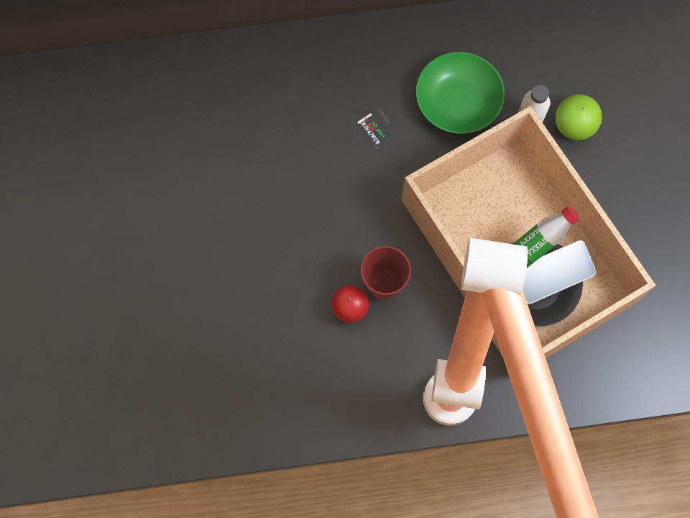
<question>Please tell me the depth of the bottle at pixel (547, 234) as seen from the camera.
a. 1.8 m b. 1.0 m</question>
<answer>a.</answer>
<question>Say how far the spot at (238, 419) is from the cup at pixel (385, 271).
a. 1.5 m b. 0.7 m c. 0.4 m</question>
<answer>c.</answer>
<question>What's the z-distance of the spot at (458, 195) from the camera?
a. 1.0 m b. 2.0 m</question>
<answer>b.</answer>
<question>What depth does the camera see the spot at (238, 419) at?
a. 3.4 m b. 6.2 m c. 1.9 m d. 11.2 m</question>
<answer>c.</answer>
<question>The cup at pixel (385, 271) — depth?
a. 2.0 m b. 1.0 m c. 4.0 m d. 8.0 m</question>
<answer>a.</answer>
